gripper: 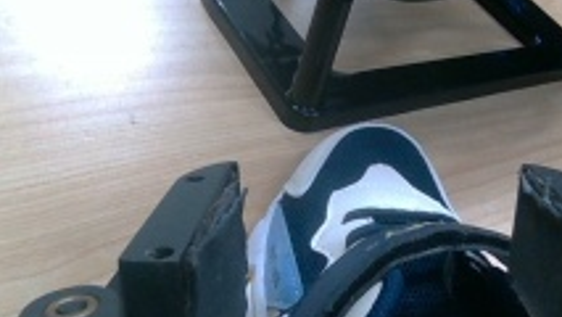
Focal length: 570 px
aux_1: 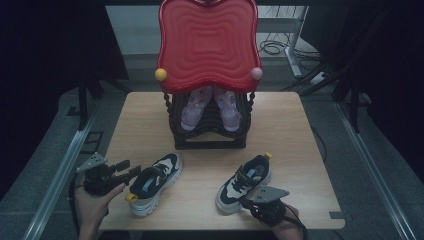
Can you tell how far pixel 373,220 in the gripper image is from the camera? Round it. 20 cm
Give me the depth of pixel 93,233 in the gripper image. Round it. 24 cm
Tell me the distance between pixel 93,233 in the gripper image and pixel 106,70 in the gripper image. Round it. 11 cm
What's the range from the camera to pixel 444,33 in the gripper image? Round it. 42 cm
